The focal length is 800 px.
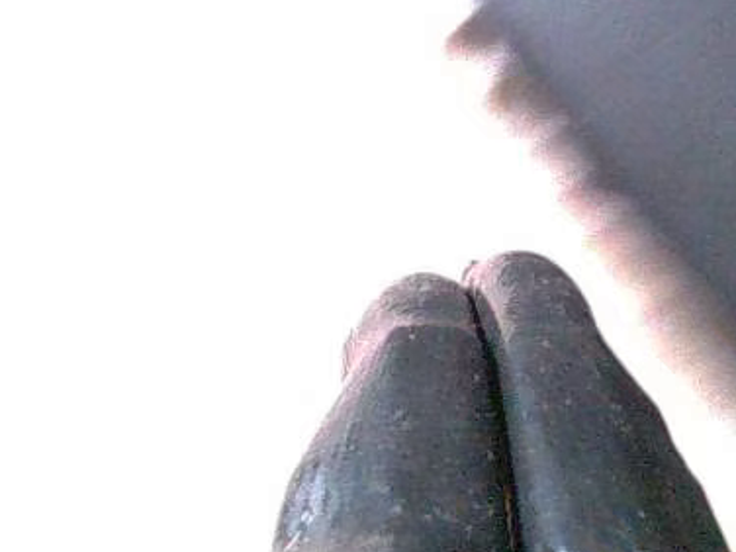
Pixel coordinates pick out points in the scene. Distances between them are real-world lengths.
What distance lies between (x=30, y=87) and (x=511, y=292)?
1.021 ft

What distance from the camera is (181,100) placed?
0.35m

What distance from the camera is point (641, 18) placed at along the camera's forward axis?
0.38 m

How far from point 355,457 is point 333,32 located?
1.195ft

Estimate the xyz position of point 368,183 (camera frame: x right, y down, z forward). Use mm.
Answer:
(1, -39, 332)

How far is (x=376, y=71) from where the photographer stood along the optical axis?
1.256 ft

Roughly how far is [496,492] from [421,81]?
348 millimetres

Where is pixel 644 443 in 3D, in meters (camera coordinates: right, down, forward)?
(0.022, 0.013, 0.062)

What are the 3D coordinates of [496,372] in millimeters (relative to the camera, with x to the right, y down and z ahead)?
(12, 9, 72)

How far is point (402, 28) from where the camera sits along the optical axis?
414 mm

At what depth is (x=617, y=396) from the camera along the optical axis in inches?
2.57

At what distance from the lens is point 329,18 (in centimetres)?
40.5

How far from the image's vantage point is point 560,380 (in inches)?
2.57

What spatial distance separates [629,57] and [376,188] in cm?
15.9

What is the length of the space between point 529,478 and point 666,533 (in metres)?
0.01

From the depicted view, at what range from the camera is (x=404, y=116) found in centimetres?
36.4

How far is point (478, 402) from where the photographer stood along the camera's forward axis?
6.6cm
